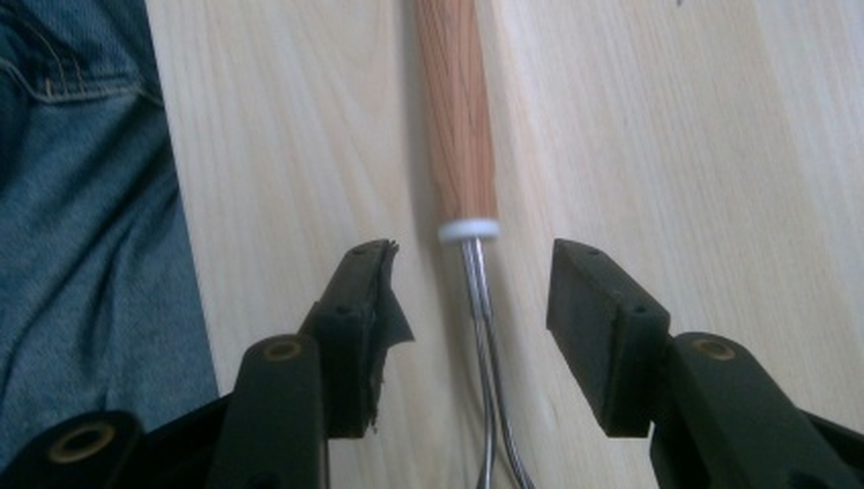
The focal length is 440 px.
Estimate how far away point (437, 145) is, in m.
0.130
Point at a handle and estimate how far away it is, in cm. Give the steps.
Position in the image: (457, 111)
Edges: (429, 120), (488, 114)
Apparent size = sqrt((488 - 429)^2 + (120 - 114)^2) = 59 px
Actual size: about 1.7 cm
Depth = focal length * actual size / apparent size = 440 * 1.7 / 59 = 12.7 cm
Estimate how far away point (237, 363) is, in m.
0.135
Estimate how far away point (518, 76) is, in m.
0.141
